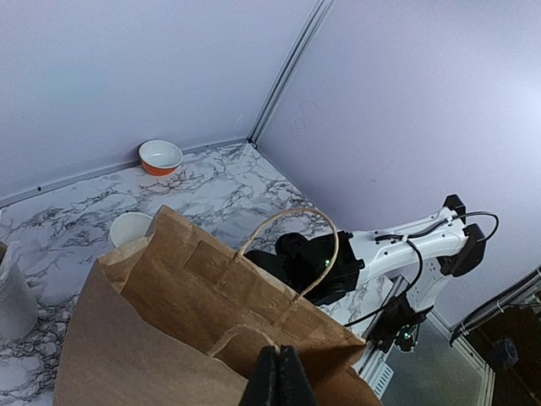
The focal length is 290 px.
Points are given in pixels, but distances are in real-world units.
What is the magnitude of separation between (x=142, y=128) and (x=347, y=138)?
1.960 ft

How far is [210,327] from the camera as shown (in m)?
0.30

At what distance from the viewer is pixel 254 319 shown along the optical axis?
0.951ft

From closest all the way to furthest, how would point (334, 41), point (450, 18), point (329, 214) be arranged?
1. point (450, 18)
2. point (334, 41)
3. point (329, 214)

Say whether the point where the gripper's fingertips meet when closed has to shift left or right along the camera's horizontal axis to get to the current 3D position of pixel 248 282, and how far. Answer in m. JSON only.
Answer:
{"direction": "left", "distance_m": 0.027}

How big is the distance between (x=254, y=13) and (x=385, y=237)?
25.35 inches

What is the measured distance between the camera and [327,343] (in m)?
0.28

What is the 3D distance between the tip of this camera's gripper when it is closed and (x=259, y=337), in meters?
0.22

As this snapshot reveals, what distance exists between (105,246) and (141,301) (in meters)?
0.31

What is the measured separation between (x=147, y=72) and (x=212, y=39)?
0.18m

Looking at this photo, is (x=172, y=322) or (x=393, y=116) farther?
(x=393, y=116)

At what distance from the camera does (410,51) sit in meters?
0.65

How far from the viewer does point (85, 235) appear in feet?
1.64

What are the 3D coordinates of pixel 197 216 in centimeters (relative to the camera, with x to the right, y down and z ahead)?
(-19.0, 1.8, 67.9)

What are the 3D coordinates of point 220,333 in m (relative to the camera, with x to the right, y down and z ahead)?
(-0.063, 0.142, 0.300)

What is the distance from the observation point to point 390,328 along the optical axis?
66.3 centimetres

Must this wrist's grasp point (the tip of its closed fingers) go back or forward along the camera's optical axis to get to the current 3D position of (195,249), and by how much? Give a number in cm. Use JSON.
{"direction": "forward", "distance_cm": 17.3}

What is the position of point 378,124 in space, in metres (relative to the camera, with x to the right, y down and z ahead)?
(0.302, -0.246, 0.780)

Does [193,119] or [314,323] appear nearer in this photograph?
[314,323]

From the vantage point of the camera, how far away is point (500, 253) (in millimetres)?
639

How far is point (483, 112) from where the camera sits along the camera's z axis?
577 millimetres

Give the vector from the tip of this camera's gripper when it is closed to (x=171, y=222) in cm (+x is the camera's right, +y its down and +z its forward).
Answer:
(-9.7, -4.1, 15.8)

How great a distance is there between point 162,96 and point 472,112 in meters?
0.80

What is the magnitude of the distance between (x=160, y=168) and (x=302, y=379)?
2.230 ft

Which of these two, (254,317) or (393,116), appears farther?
(393,116)

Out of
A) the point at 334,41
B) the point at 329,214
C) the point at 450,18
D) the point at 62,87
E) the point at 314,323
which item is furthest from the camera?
the point at 329,214

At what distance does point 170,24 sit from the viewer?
1.650 feet
